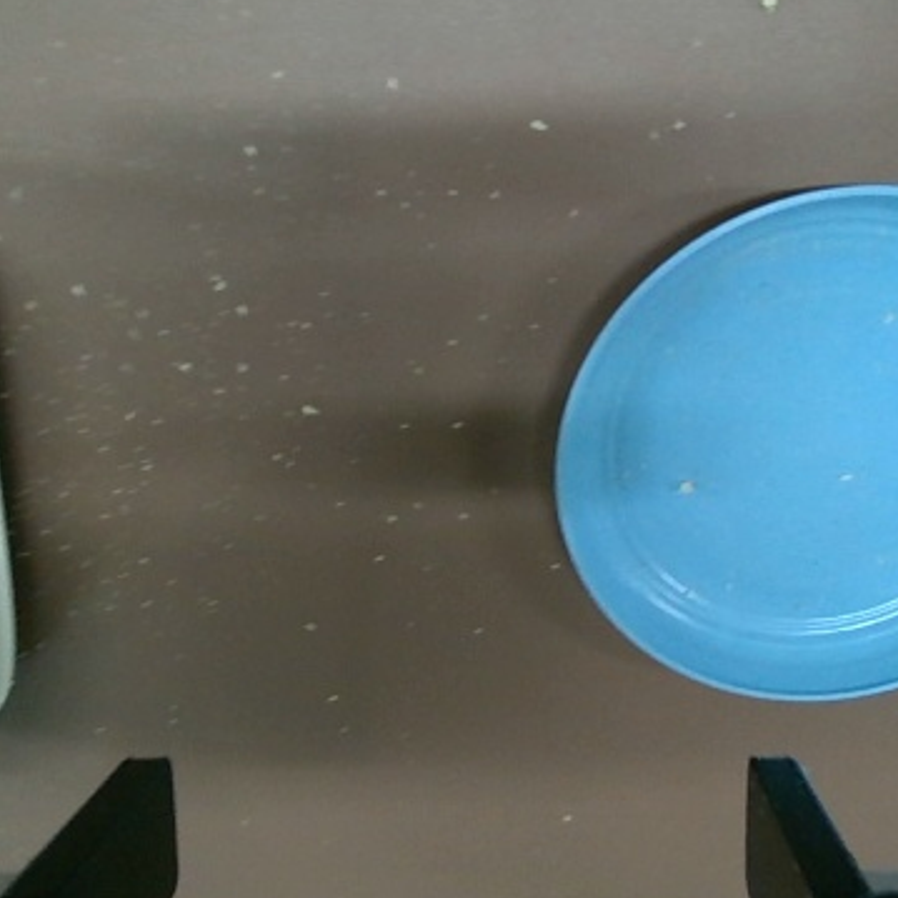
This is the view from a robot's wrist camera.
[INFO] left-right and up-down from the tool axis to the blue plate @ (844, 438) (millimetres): 126 right, 35 up
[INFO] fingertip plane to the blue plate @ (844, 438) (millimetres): 194
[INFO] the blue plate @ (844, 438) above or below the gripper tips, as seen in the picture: above
